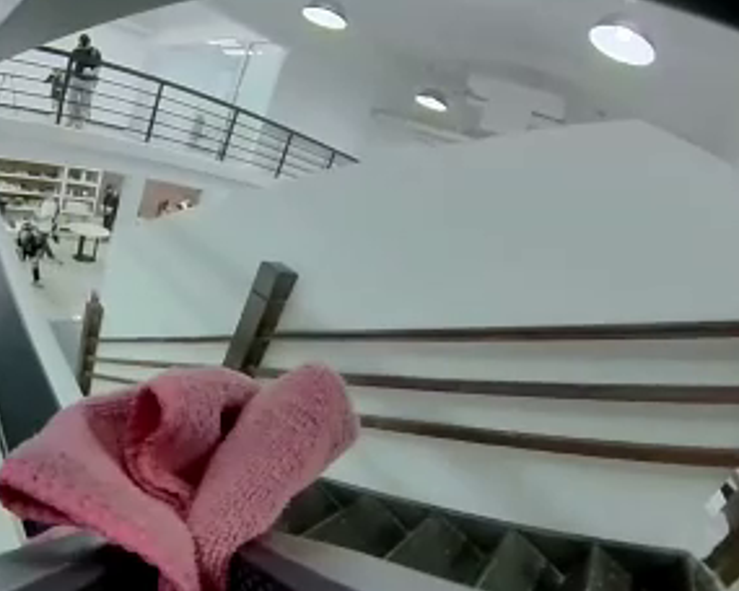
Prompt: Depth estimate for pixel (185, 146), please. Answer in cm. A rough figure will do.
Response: 500 cm, roughly.

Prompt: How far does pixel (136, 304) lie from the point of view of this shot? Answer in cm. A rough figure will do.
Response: It's 262 cm away.

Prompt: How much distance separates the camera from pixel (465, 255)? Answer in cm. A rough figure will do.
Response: The depth is 144 cm.

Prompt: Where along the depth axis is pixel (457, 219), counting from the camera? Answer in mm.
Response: Looks like 1467 mm.

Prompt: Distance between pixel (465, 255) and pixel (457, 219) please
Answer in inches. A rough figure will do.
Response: ~5 in

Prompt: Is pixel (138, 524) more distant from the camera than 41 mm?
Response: Yes.

